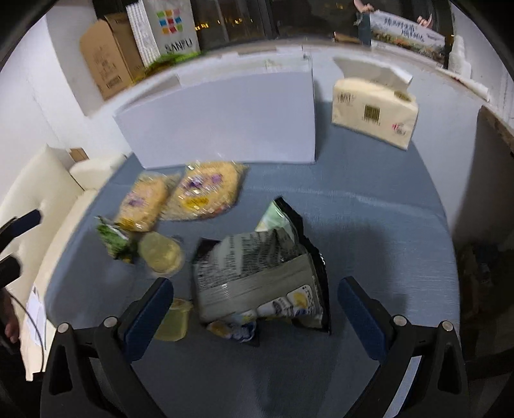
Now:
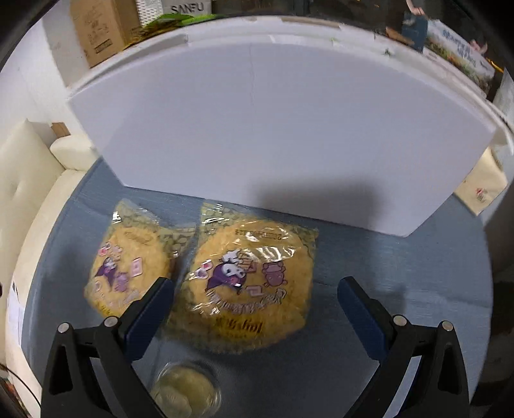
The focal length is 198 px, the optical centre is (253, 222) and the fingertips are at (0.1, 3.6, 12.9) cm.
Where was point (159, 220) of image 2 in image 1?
[164, 174]
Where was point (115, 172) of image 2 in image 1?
[139, 158]
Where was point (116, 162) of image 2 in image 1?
[141, 153]
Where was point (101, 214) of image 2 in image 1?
[127, 185]
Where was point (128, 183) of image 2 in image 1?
[147, 165]
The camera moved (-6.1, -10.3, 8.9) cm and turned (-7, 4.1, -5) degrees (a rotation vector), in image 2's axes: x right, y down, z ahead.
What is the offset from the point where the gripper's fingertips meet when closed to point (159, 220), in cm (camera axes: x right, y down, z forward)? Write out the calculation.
Match in image 1: (164, 174)
Lens distortion: too large to triangulate
Depth ≈ 14.4 cm
Right of the camera ≈ -7.4 cm
Down from the camera ≈ -0.1 cm
From the fingertips = (right, down, depth) - fingertips = (-7.4, -0.1, 14.4) - (0.1, 3.6, 12.9) = (-7.5, -3.7, 1.5) cm
Would closing now pinch that exact spot? no
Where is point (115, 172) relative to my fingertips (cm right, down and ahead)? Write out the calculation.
Match in image 1: (139, 158)
Lens distortion: too large to triangulate
Depth ≈ 15.5 cm
Right of the camera ≈ -13.6 cm
Down from the camera ≈ -4.9 cm
From the fingertips = (right, down, depth) - fingertips = (-13.6, -4.9, 15.5) - (0.1, 3.6, 12.9) = (-13.7, -8.5, 2.6) cm
Would closing now pinch that exact spot? no
